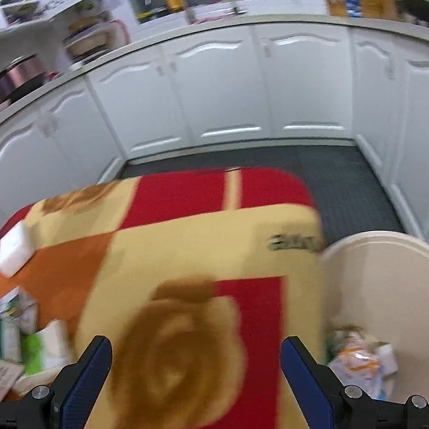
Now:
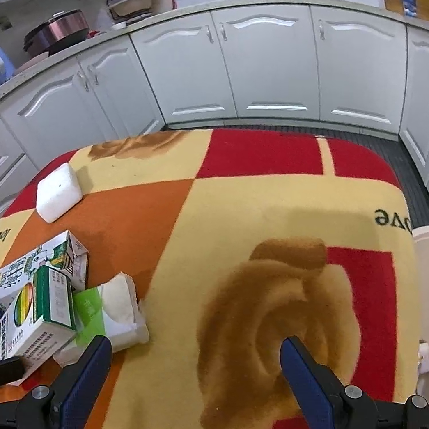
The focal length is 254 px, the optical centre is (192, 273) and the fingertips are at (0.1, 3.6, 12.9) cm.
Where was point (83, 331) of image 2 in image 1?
[30, 365]
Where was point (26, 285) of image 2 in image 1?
out of view
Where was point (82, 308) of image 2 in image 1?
[29, 348]
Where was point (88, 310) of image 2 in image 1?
[33, 350]
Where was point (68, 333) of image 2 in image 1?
[19, 367]
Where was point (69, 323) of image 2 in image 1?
[19, 360]
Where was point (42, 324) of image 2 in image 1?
out of view
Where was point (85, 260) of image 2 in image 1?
[35, 308]
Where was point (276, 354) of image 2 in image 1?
[166, 379]
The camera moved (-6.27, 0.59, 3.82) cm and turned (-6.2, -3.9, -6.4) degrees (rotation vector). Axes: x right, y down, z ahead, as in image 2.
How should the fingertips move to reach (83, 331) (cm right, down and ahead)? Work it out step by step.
Match in image 1: (30, 365)
Lens distortion: too large to triangulate
Depth ≈ 15.6 cm
Right of the camera ≈ -7.3 cm
Down from the camera ≈ 3.9 cm
Offset = (right, down, depth) - fingertips = (-7.3, 3.9, 15.6) - (0.1, 3.6, 12.9) = (-7.4, 0.3, 2.7) cm
Between the fingers? no
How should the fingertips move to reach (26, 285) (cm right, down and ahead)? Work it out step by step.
Match in image 1: out of view, so can't triangulate
Depth ≈ 15.9 cm
Right of the camera ≈ -12.3 cm
Down from the camera ≈ 0.9 cm
Offset = (right, down, depth) - fingertips = (-12.3, 0.9, 15.9) - (0.1, 3.6, 12.9) = (-12.4, -2.7, 3.0) cm
Between the fingers? no
